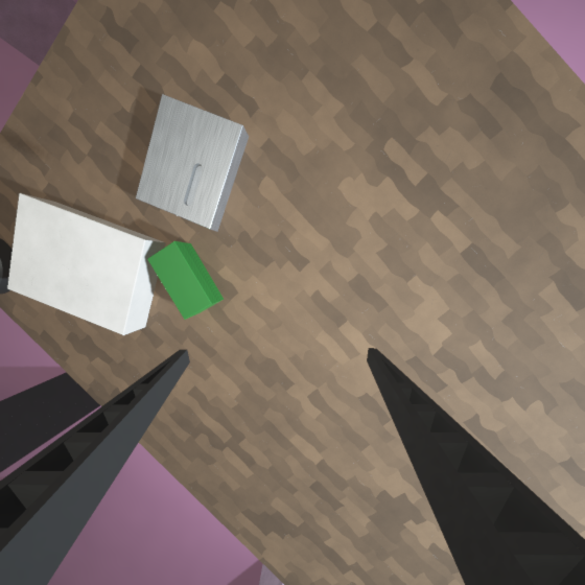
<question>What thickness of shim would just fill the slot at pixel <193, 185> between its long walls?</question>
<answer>approx. 1.2 cm</answer>
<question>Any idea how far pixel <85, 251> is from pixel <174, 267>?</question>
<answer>approx. 11.8 cm</answer>
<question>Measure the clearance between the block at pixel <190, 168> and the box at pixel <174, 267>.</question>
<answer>approx. 2.8 cm</answer>
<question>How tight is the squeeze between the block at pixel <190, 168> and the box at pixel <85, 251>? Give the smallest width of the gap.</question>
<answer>approx. 4.1 cm</answer>
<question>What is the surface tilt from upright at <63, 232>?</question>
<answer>approx. 90°</answer>
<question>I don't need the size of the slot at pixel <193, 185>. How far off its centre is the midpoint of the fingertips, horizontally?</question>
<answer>approx. 18.8 cm</answer>
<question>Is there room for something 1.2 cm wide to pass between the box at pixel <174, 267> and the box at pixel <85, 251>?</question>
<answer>no</answer>
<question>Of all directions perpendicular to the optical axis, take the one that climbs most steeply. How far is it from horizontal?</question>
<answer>approx. 10°</answer>
